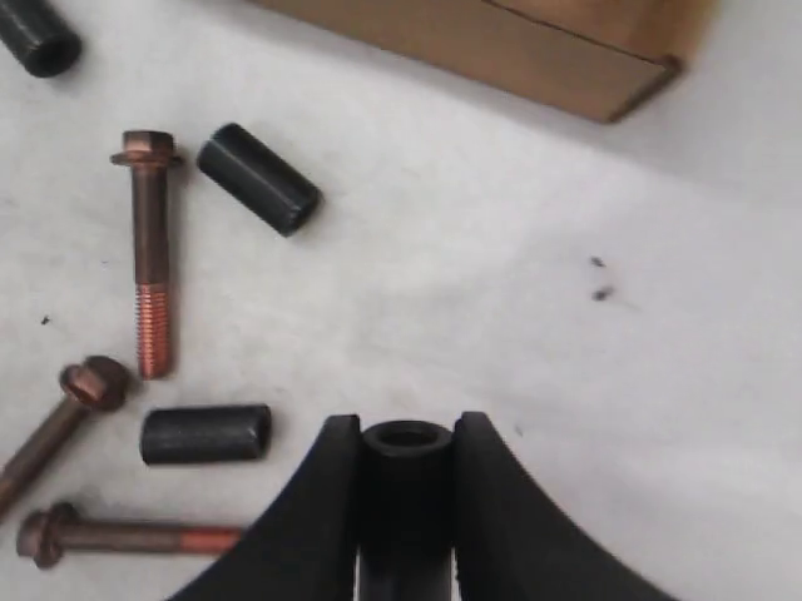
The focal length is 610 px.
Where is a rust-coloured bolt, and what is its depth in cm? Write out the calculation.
Location: (148, 150)
Edges: (142, 132), (171, 351)
Span in the image = sqrt((171 - 142)**2 + (351 - 132)**2) = 221 px
True span ~ 6.4 cm
Depth = focal length * true span / span in the image = 610 * 6.4 / 221 = 17.7 cm
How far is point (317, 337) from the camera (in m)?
0.186
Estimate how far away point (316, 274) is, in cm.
18.4
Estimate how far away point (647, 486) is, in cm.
18.6
